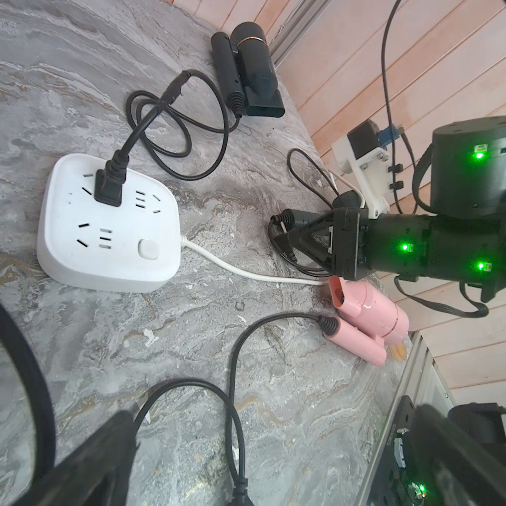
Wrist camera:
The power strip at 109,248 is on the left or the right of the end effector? left
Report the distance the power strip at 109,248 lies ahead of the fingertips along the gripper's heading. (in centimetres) about 12.6 centimetres
